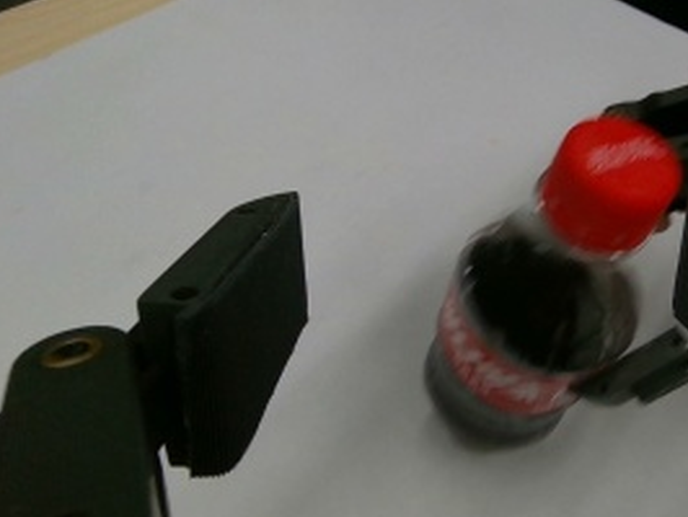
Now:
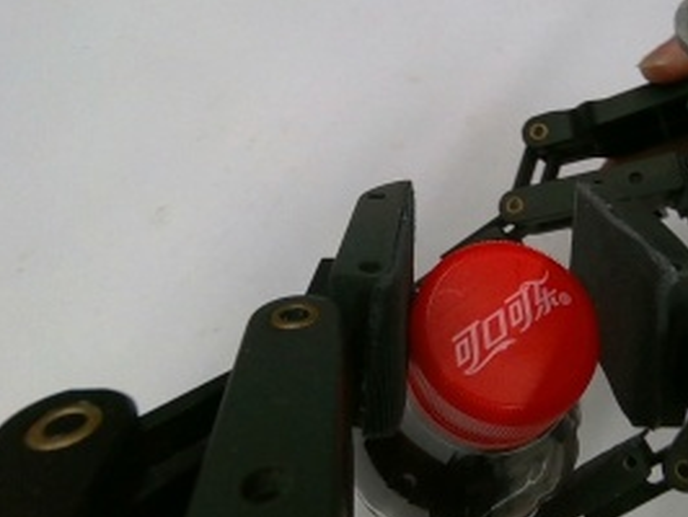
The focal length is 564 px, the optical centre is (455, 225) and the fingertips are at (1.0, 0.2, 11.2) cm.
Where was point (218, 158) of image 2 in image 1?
[332, 185]
